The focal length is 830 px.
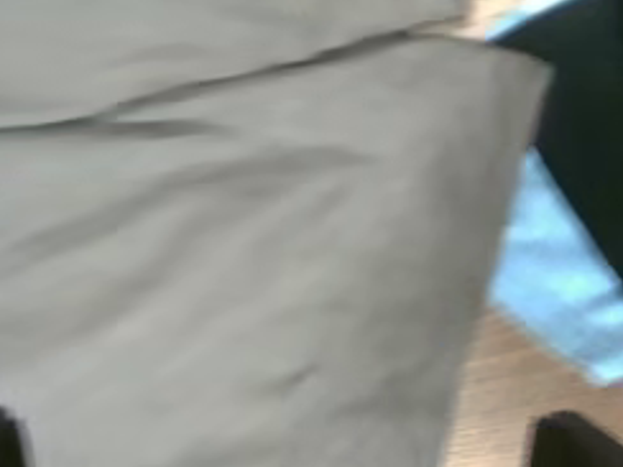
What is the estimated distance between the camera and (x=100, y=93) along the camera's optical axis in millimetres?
343

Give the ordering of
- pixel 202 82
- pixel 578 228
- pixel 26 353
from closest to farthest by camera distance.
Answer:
pixel 578 228 < pixel 202 82 < pixel 26 353

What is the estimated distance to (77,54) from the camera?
34.2 centimetres

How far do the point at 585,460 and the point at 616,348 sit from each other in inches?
9.84

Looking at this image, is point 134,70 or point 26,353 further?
point 26,353

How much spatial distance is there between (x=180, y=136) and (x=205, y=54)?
0.116 feet

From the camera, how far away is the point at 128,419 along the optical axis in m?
0.37

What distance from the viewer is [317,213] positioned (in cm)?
33.4

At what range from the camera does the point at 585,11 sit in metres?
0.29

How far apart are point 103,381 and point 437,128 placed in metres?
0.18

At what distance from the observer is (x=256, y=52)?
0.33m

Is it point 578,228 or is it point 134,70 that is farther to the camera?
point 134,70

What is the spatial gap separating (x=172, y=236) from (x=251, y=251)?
35 millimetres

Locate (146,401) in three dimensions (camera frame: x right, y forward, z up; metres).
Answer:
(-0.071, 0.363, -0.072)

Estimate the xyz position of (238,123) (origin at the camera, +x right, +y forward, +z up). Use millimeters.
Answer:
(-30, 334, 45)

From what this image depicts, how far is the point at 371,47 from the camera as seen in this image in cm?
31.8

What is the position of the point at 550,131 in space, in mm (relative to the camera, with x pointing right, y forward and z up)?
(87, 306, 38)

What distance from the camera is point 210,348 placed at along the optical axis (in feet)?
1.16

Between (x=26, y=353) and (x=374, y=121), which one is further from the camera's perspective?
(x=26, y=353)

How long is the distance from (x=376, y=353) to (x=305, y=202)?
0.07 meters

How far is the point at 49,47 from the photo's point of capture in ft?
1.13

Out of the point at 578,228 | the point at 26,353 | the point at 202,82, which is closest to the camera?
the point at 578,228
